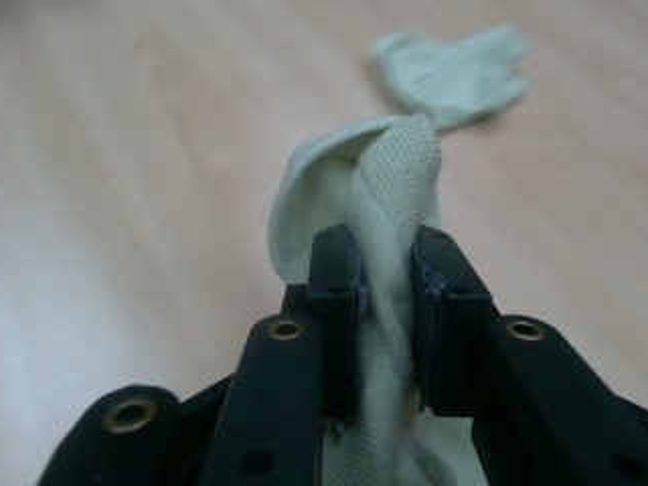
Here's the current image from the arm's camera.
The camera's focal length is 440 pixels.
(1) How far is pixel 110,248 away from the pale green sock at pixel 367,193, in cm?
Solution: Around 13.6 centimetres.
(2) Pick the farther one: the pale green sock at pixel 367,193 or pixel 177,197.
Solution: Pixel 177,197 is further.
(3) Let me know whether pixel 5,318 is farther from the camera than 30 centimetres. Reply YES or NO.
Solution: NO
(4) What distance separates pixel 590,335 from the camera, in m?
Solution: Roughly 0.195 metres from the viewpoint.
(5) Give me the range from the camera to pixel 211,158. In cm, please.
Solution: 22.2 centimetres.
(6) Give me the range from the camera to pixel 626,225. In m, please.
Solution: 0.231 metres or so.
